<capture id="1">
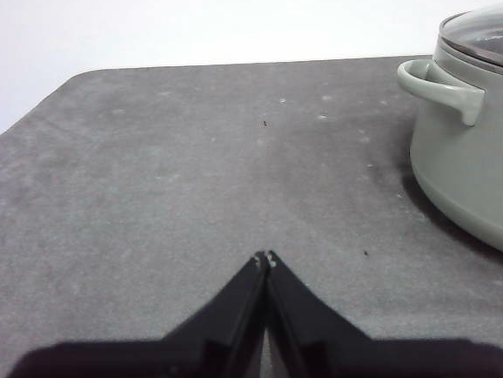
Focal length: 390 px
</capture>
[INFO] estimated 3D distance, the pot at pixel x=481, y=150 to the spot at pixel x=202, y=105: 40 cm
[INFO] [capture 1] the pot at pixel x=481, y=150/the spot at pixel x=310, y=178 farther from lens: the spot at pixel x=310, y=178
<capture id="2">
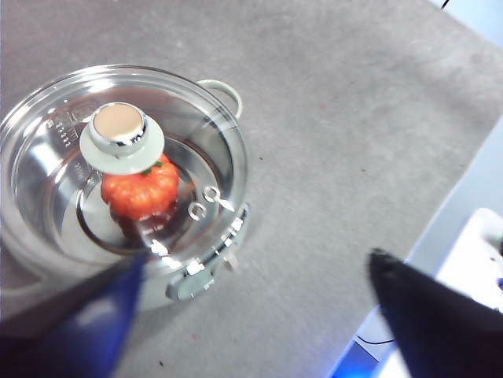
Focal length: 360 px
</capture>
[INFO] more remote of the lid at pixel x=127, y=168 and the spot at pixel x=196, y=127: the spot at pixel x=196, y=127
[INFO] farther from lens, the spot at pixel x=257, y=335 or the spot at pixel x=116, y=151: the spot at pixel x=257, y=335
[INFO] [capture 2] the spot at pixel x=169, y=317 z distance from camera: 8 cm
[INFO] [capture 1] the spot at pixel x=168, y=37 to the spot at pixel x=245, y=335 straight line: 72 cm
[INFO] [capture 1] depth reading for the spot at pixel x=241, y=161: 44 cm
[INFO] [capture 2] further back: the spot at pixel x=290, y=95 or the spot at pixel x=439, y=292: the spot at pixel x=290, y=95
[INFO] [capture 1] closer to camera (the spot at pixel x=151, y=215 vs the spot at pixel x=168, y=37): the spot at pixel x=151, y=215
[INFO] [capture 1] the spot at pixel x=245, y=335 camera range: 9 cm
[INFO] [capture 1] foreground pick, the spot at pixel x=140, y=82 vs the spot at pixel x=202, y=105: the spot at pixel x=202, y=105
